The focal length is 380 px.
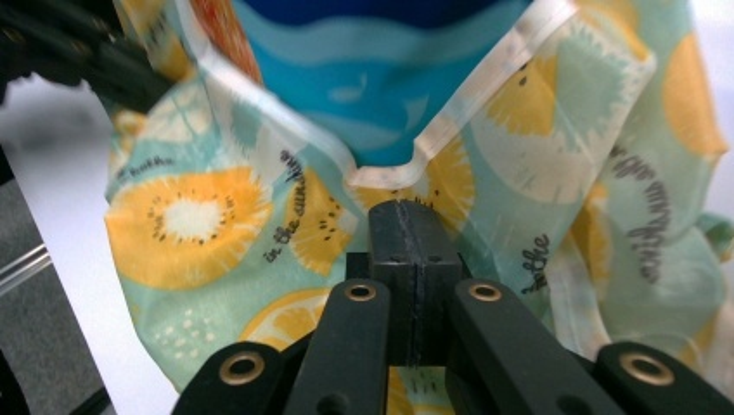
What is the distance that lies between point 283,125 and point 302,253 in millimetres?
44

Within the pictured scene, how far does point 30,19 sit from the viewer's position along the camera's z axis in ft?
0.52

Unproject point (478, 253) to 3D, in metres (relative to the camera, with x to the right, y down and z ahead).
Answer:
(0.029, 0.012, 0.097)

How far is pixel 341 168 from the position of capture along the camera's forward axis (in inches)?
4.96

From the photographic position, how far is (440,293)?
8.1 cm

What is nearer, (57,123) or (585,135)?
(585,135)

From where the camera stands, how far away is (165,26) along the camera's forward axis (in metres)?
0.17

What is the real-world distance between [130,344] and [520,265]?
139mm

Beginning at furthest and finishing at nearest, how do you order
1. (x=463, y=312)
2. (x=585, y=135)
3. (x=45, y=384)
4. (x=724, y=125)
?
1. (x=45, y=384)
2. (x=724, y=125)
3. (x=585, y=135)
4. (x=463, y=312)

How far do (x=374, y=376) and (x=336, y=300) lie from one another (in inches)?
0.80

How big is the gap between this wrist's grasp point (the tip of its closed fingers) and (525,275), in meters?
0.04

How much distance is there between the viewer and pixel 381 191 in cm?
11.6

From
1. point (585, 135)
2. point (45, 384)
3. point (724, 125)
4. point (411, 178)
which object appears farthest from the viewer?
point (45, 384)

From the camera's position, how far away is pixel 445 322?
0.08m

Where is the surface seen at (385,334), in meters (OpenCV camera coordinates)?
(0.003, 0.021, 0.060)

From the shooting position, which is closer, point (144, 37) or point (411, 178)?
point (411, 178)

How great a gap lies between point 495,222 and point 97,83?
0.624 ft

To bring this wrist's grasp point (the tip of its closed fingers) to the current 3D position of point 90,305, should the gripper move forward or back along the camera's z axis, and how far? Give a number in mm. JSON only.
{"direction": "forward", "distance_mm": 35}

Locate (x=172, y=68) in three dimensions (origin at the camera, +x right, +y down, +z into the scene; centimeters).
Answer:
(-9.3, -6.7, 18.0)

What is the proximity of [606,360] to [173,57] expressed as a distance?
0.20 meters

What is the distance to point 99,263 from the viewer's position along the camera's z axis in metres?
0.16

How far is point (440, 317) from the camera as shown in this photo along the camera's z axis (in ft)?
0.27

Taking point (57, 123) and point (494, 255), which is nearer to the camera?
point (494, 255)

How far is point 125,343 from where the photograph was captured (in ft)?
0.45

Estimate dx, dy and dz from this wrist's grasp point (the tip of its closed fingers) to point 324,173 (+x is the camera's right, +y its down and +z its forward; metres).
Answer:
(-0.023, -0.018, 0.020)

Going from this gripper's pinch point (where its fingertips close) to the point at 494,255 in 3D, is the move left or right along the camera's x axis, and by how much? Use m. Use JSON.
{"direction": "right", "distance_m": 0.023}
